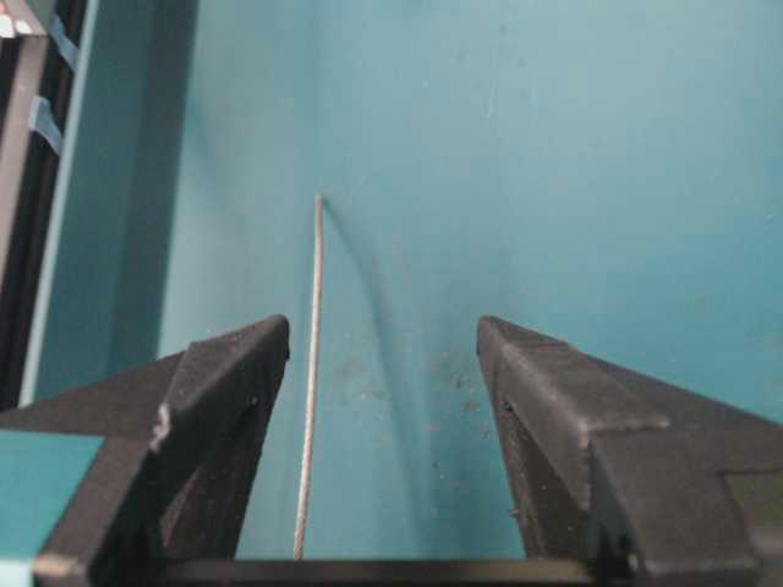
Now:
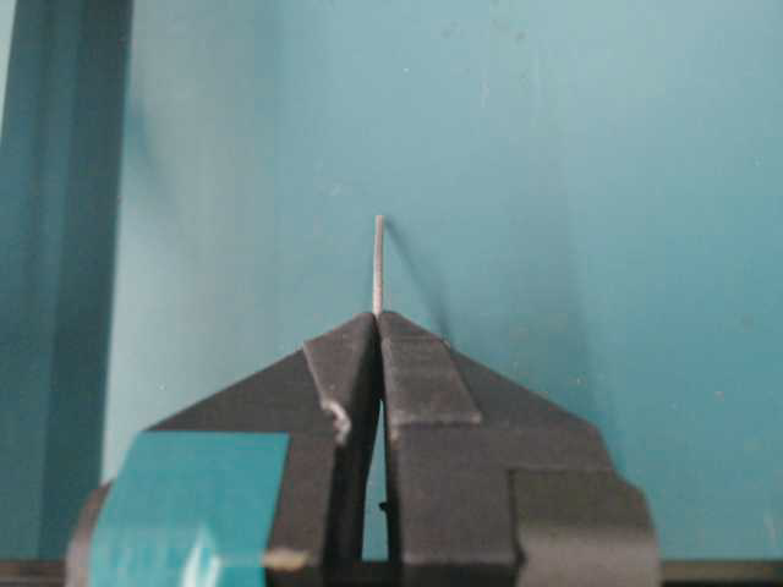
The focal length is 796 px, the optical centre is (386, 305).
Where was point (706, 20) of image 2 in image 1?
[692, 63]
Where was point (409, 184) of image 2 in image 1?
[434, 184]
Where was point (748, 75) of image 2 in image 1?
[724, 111]
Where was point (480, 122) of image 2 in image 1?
[497, 136]
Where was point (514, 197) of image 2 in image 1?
[523, 200]
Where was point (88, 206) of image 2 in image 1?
[158, 185]
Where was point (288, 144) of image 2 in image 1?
[332, 144]
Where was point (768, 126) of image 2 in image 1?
[739, 154]
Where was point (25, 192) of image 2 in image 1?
[103, 170]
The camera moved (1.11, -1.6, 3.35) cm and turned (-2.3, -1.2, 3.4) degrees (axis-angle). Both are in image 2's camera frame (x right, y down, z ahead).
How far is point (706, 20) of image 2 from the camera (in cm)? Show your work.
Same point in image 1: (692, 63)
Lens distortion: small
Without the rotation = (692, 63) rotated by (2.3, 1.2, -3.4) degrees = (699, 7)
Parallax in y = 7 - 20 = -13 px
Pixels from centre = 7 - 305 = -298 px
Depth = (focal length × move down - pixels from centre × move ahead) / parallax = (796 × (-1.6) - (-298) × 3.35) / (-13) = (-1273.6 - (-998.3)) / (-13) = -275.3 / (-13) = 21.2 cm
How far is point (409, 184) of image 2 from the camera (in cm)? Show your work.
Same point in image 1: (434, 184)
Lens distortion: small
Without the rotation = (434, 184) rotated by (2.3, 1.2, -3.4) degrees = (443, 148)
Parallax in y = 148 - 184 = -36 px
Pixels from centre = 148 - 305 = -157 px
Depth = (focal length × move down - pixels from centre × move ahead) / parallax = (796 × (-1.6) - (-157) × 3.35) / (-36) = (-1273.6 - (-525.95)) / (-36) = -747.65 / (-36) = 20.8 cm
